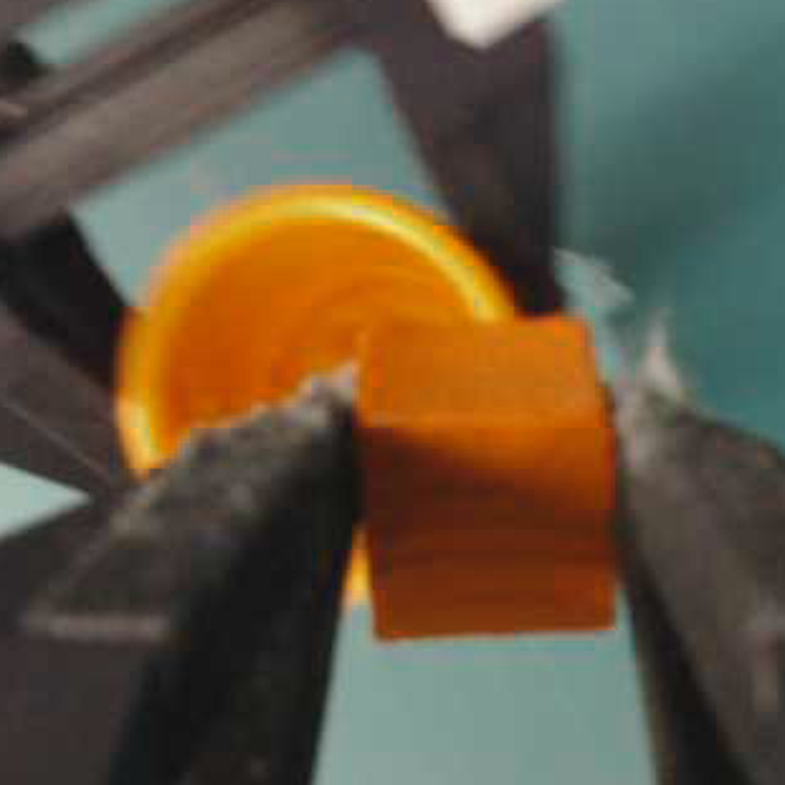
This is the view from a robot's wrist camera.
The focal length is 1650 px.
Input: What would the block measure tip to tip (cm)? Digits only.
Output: 3.0
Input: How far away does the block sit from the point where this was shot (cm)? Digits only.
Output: 14.1
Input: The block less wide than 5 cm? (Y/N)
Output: Y
